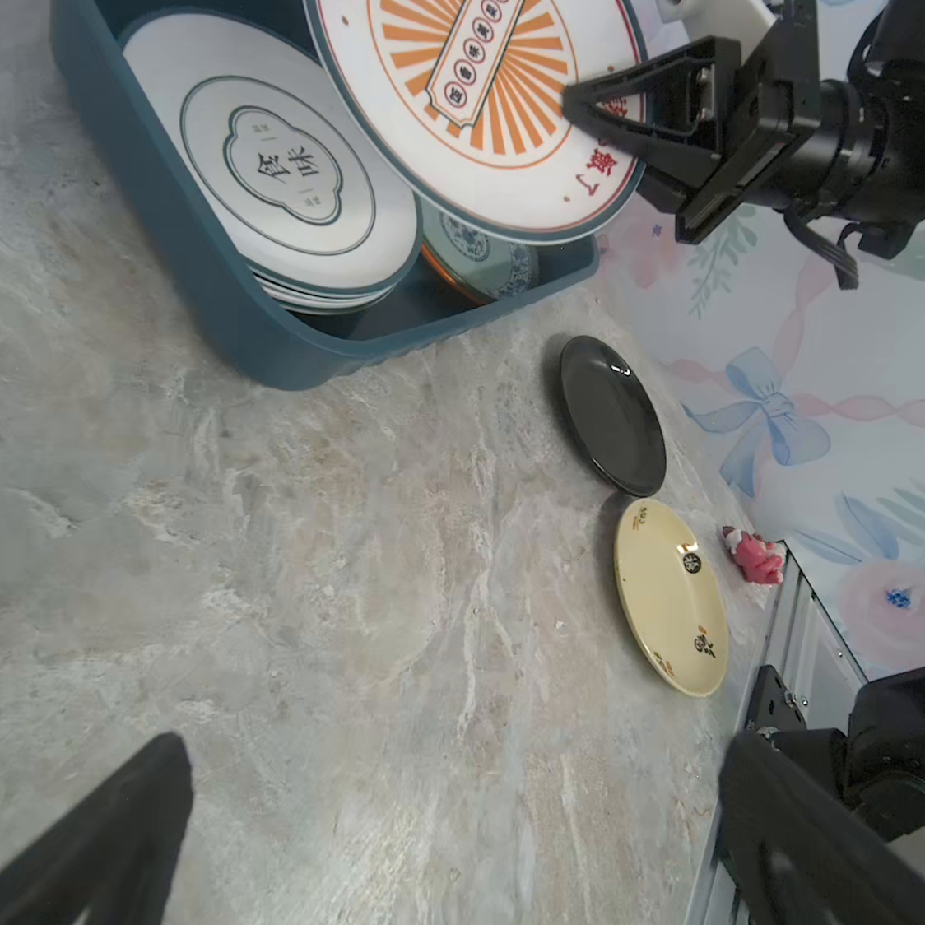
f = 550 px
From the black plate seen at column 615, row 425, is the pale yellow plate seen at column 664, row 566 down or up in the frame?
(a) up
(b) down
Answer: (b) down
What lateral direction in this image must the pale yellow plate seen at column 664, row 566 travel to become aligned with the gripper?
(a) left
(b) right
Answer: (a) left
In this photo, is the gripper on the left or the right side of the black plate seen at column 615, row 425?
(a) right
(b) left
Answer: (b) left
